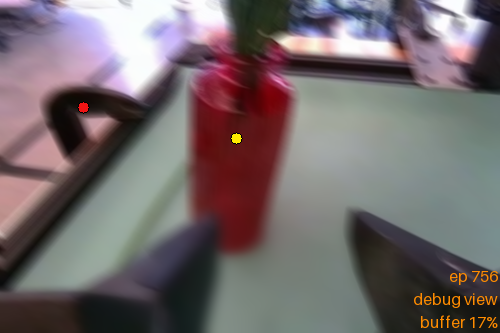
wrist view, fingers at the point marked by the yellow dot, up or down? up
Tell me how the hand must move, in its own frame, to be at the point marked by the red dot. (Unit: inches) 7.0 in left; 0.3 in up; 8.4 in forward
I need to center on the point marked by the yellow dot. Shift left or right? left
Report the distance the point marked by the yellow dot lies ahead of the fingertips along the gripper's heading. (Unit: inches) about 2.2 in
